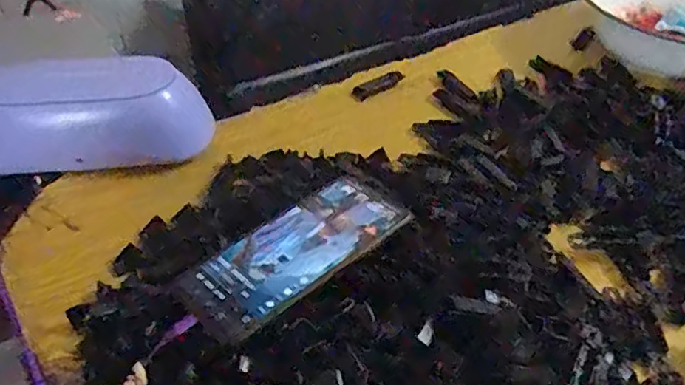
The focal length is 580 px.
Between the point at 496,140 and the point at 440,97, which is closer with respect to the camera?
the point at 496,140

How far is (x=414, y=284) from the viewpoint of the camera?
38.7cm

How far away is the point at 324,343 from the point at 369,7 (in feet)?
3.134

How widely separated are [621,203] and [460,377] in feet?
0.810

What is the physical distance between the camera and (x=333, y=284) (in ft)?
1.266

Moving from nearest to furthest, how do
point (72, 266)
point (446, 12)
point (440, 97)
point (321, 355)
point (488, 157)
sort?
1. point (321, 355)
2. point (72, 266)
3. point (488, 157)
4. point (440, 97)
5. point (446, 12)

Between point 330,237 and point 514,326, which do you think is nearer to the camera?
point 514,326

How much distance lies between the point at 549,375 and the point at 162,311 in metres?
0.251

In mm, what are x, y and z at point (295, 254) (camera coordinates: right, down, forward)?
(-32, 43, 407)

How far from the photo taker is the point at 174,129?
0.567 metres

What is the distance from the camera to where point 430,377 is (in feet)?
1.120

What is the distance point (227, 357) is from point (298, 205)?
0.134 metres

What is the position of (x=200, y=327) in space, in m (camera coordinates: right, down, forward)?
(-0.090, 0.086, 0.372)

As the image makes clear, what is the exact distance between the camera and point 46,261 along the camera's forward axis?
455 millimetres

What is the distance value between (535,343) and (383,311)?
99 millimetres

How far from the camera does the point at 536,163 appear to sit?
53.1 centimetres

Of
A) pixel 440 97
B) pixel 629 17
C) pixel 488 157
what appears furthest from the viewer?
pixel 629 17

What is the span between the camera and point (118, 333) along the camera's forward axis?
0.392 meters

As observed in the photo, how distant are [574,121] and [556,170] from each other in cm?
8.0

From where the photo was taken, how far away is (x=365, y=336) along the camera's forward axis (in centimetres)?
35.9

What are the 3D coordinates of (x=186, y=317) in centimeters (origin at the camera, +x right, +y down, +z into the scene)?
(-10.0, 8.1, 37.8)

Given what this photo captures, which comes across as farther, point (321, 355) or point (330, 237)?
point (330, 237)

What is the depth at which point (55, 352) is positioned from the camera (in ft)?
1.282
